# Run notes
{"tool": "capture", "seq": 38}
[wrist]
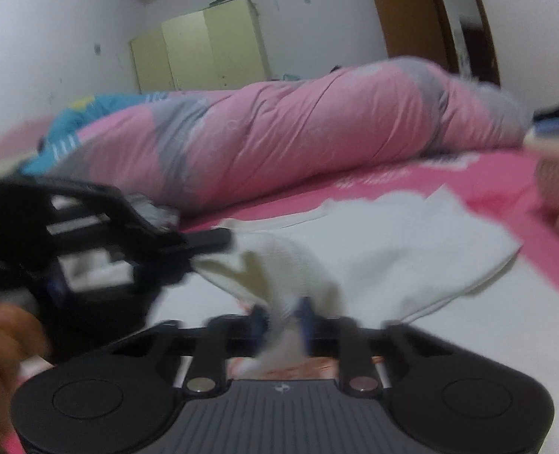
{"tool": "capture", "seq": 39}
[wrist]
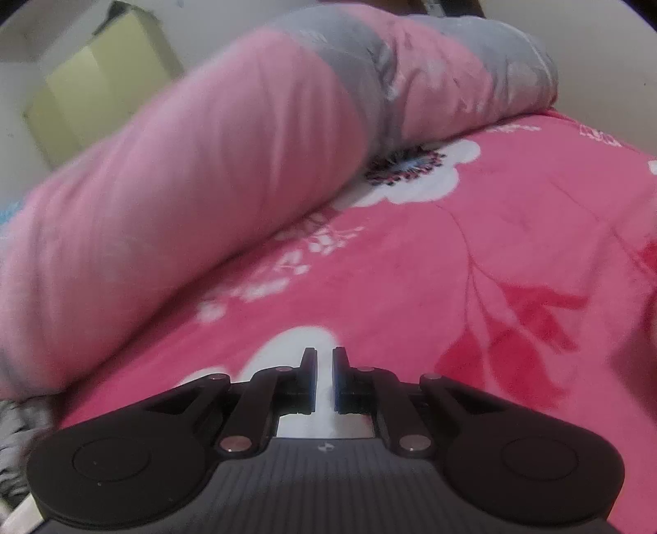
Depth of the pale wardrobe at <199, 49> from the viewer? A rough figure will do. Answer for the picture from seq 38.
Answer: About 174 centimeters.
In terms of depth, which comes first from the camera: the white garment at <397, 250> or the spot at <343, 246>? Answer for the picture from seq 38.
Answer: The white garment at <397, 250>.
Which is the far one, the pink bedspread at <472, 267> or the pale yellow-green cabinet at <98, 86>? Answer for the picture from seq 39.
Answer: The pale yellow-green cabinet.
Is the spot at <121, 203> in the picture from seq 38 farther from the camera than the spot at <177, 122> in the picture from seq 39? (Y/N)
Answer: N.
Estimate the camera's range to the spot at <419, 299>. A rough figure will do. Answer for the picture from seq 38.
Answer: About 21 centimeters.
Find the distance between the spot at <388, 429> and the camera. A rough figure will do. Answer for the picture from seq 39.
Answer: About 6 centimeters.
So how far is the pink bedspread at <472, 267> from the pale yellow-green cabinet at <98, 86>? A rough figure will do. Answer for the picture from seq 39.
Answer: About 204 centimeters.
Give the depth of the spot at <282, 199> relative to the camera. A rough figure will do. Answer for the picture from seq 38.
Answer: About 56 centimeters.
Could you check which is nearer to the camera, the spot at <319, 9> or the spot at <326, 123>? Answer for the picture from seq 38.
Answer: The spot at <326, 123>.
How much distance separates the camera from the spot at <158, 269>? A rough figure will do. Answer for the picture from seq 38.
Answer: About 15 centimeters.
